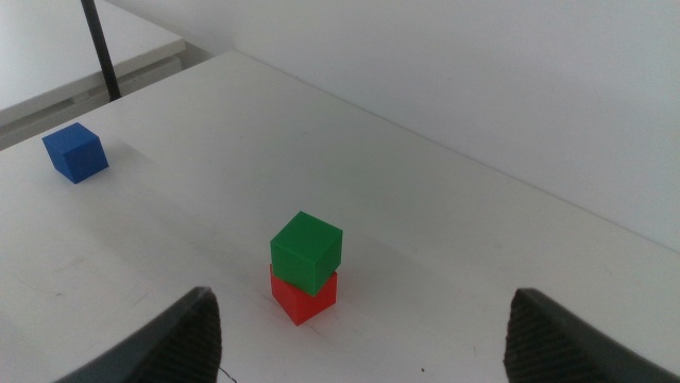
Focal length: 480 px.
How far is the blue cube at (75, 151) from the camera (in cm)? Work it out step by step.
True span ≈ 6.8 cm
Edges: (64, 128), (88, 176)
Span in the image = √((88 - 64)² + (176 - 128)²) = 54 px
Depth = focal length · true span / span in the image = 480 · 6.8 / 54 = 60.4 cm
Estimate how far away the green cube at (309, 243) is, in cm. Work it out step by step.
True span ≈ 6.6 cm
Edges: (289, 282), (321, 221)
Span in the image = √((321 - 289)² + (282 - 221)²) = 69 px
Depth = focal length · true span / span in the image = 480 · 6.6 / 69 = 45.9 cm
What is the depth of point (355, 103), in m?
0.812
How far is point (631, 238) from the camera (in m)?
0.609
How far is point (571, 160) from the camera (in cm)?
62.0
